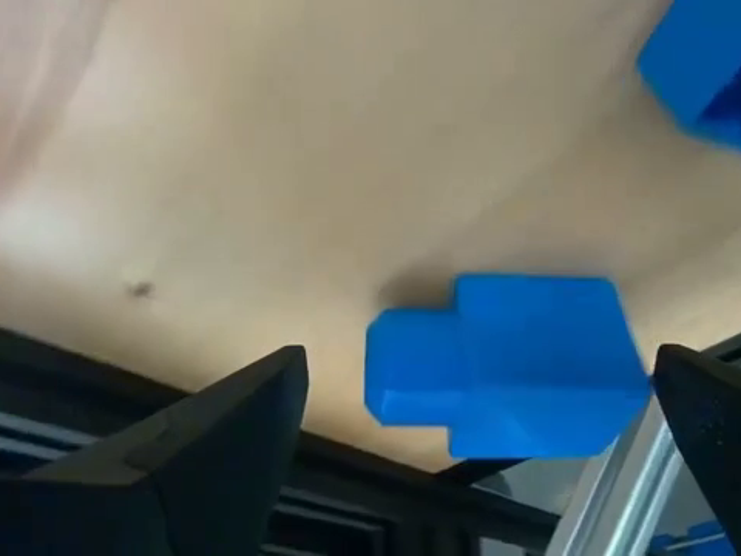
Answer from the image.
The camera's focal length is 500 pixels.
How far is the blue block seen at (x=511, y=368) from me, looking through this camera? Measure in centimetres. 9.9
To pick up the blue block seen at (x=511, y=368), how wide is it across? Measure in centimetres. 5.6
